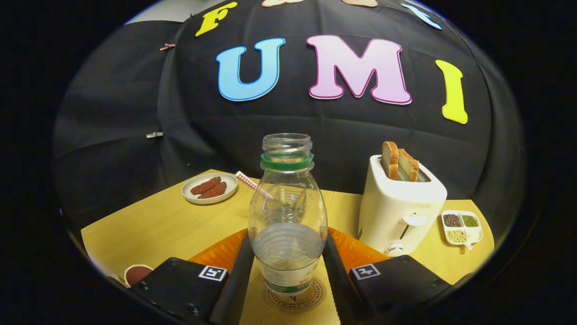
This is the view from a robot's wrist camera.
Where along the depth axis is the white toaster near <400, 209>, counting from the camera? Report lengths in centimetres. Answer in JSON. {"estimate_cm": 18.0}
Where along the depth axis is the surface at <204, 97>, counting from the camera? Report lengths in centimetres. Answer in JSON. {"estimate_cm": 65.2}
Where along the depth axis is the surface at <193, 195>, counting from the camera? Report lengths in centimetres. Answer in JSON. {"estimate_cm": 46.3}
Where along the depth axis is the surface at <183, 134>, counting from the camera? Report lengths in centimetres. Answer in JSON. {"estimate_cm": 79.3}
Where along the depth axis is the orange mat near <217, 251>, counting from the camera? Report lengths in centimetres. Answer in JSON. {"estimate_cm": 9.2}
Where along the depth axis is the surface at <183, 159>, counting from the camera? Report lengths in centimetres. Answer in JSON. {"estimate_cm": 86.3}
